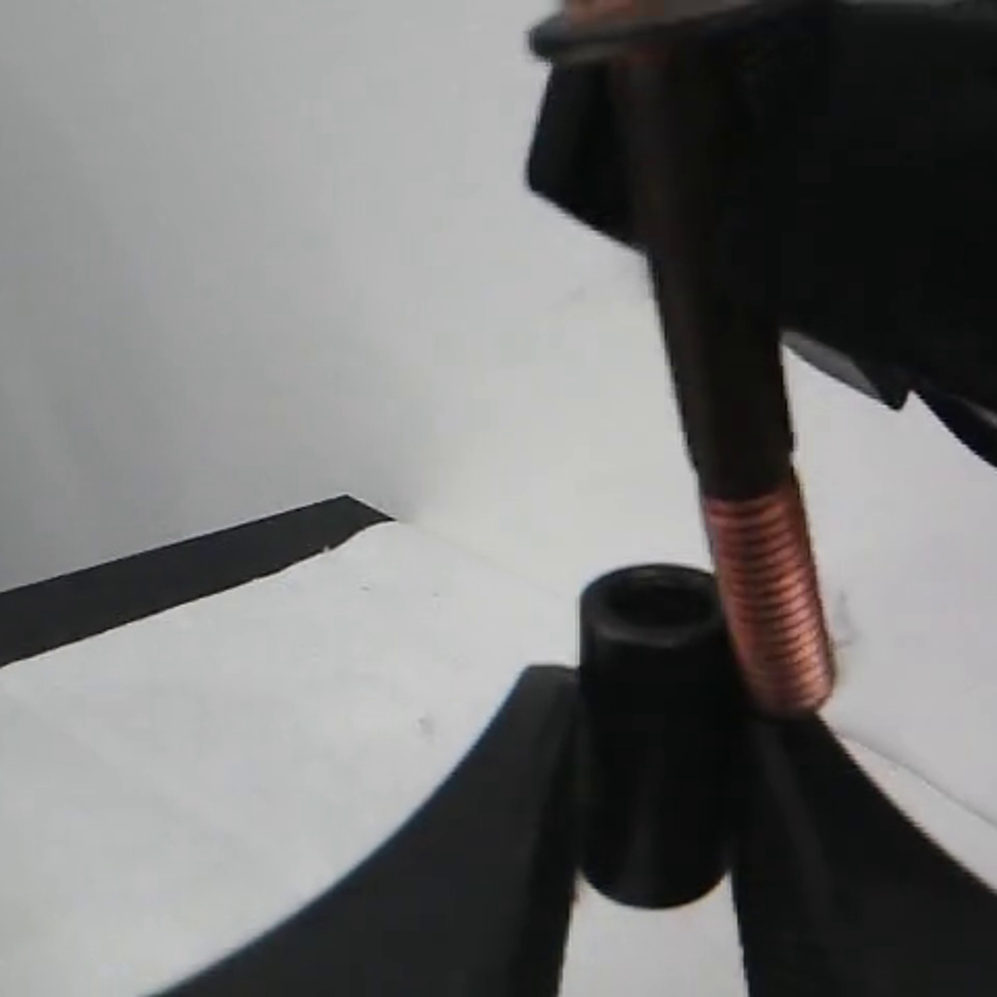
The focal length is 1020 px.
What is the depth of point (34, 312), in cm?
102.9
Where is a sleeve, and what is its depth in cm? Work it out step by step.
Location: (649, 644)
Endpoints: (658, 565), (666, 906)
Span in the image = √((666 - 658)² + (906 - 565)²) = 341 px
Physical span ≈ 3.6 cm
Depth = focal length · physical span / span in the image = 1020 · 3.6 / 341 = 10.8 cm
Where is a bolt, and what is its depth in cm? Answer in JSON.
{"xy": [728, 478], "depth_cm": 9.2}
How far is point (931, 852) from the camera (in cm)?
7.9
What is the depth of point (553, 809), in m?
0.093
